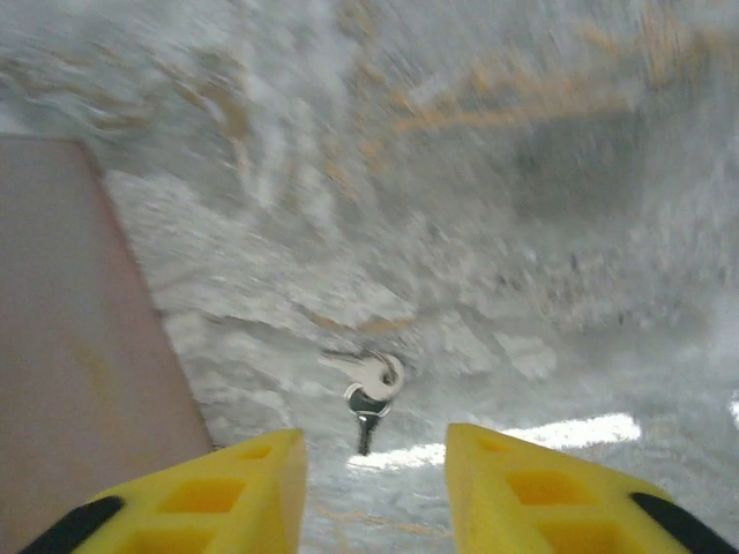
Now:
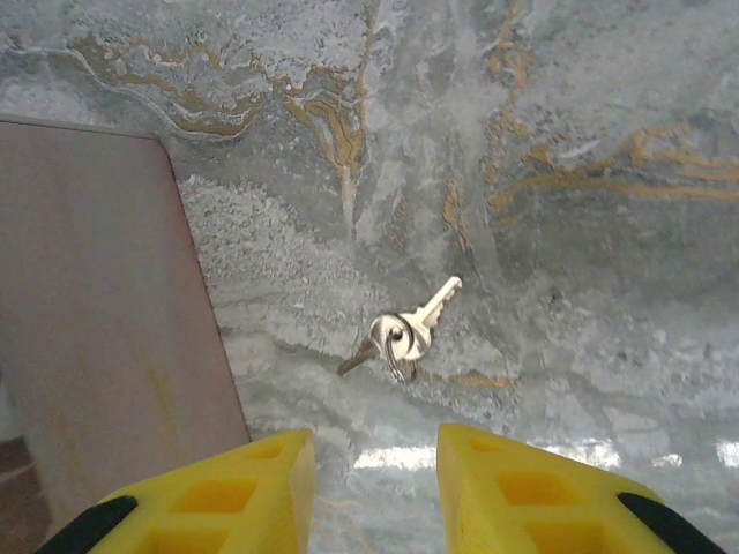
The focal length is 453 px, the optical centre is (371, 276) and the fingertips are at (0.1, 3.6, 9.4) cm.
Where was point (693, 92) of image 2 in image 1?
[515, 16]
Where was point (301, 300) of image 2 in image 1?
[222, 273]
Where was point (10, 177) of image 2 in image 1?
out of view
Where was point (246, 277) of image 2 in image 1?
[173, 259]
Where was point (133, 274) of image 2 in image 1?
[57, 264]
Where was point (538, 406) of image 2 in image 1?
[437, 342]
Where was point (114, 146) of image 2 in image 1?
[35, 150]
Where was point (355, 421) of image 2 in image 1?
[284, 382]
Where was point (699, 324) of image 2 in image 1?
[562, 239]
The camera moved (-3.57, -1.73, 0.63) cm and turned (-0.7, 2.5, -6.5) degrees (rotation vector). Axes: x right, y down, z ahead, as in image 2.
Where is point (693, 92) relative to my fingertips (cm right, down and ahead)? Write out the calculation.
Same point in image 1: (515, 16)
Lens distortion: small
With the camera's turn undone = (515, 16) rotated by (0.7, -2.5, 6.5) degrees = (523, 29)
Parallax in x = 523 - 693 = -170 px
Pixels from centre = 523 - 371 = 152 px
Depth = (focal length · move right - pixels from centre · move ahead) / parallax = (453 · (-3.57) - 152 · 0.63) / (-170) = (-1617.21 - 95.76) / (-170) = -1712.97 / (-170) = 10.1 cm
Right of the camera ≈ 7.3 cm
Down from the camera ≈ -4.2 cm
Offset = (right, down, depth) - fingertips = (7.3, -4.2, 10.1) - (0.1, 3.6, 9.4) = (7.2, -7.8, 0.7) cm
Would closing now pinch that exact spot? no
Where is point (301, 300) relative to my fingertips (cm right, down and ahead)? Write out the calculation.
Same point in image 1: (222, 273)
Lens distortion: small
With the camera's turn undone = (222, 273) rotated by (0.7, -2.5, 6.5) degrees = (201, 249)
Parallax in x = 201 - 301 = -100 px
Pixels from centre = 201 - 371 = -170 px
Depth = (focal length · move right - pixels from centre · move ahead) / parallax = (453 · (-3.57) - (-170) · 0.63) / (-100) = (-1617.21 - (-107.1)) / (-100) = -1510.11 / (-100) = 15.1 cm
Right of the camera = (x - centre x) · depth / focal length = (301 - 371) · 15.1 / 453 = -2.3 cm
Down from the camera = (y - centre y) · depth / focal length = (300 - 276) · 15.1 / 453 = 0.8 cm
Offset = (right, down, depth) - fingertips = (-2.3, 0.8, 15.1) - (0.1, 3.6, 9.4) = (-2.4, -2.8, 5.7) cm
Would closing now pinch that exact spot? no
